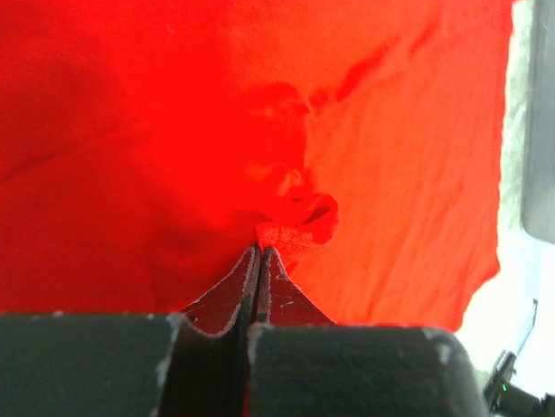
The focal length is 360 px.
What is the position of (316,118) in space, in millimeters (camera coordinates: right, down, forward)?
(21, -48, 190)

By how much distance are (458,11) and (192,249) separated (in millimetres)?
272

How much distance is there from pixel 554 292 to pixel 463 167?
67.6 cm

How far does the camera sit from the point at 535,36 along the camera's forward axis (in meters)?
0.434

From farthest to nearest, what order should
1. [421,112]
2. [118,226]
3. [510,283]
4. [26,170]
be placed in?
[510,283]
[421,112]
[118,226]
[26,170]

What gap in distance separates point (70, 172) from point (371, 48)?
0.567ft

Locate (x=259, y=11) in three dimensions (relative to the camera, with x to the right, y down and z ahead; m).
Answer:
(-0.007, -0.084, 0.151)

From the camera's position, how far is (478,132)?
361mm

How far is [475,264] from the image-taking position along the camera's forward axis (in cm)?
43.4

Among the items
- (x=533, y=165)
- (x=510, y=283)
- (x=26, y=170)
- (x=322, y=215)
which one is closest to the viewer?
(x=26, y=170)

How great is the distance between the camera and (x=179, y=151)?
5.50 inches

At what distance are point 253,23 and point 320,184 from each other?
92 millimetres

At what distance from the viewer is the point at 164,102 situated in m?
0.131

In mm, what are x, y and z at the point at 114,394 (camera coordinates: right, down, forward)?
(-14, 16, 29)

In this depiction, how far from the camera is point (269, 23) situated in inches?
6.12

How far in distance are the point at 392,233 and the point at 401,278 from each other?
51 millimetres

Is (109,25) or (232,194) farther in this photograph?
(232,194)

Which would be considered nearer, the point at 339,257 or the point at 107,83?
the point at 107,83

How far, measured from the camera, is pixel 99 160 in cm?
11.9

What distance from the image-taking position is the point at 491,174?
1.359ft

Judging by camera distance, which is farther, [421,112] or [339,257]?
[421,112]

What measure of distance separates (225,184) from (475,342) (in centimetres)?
52.9

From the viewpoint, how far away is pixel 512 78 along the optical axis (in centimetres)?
40.6
